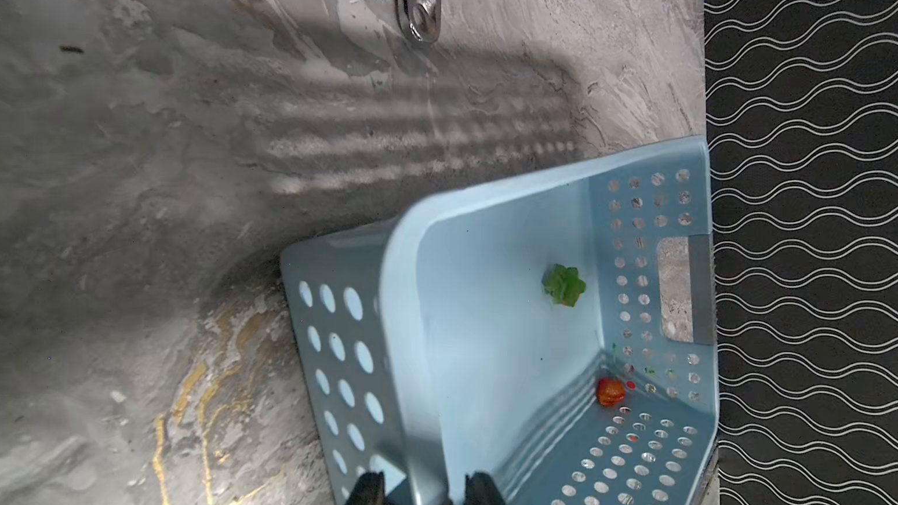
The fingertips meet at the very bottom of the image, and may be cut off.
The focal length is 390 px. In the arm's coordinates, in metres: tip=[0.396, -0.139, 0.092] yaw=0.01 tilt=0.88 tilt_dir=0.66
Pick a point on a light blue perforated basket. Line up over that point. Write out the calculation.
Light blue perforated basket: pixel (451, 371)
Spot straight below the gripper: (424, 498)
Error right in the picture ≈ 0.087 m
Error up in the picture ≈ 0.007 m
Picture right, in the arm's axes = (cos(yaw), sin(yaw)) = (cos(0.01), sin(0.01)) = (1.000, 0.010)
Picture up, in the arm's axes = (-sin(yaw), cos(yaw)) = (-0.010, 1.000)
Move = error right × picture right + error up × picture up = 0.087 × (1.000, 0.010) + 0.007 × (-0.010, 1.000) = (0.087, 0.008) m
New position = tip + move = (0.396, -0.139) + (0.087, 0.008) = (0.483, -0.131) m
Distance to move = √(0.087² + 0.008²) = 0.087 m
Already lined up (within 0.02 m)? 0.087 ≥ 0.02, so no
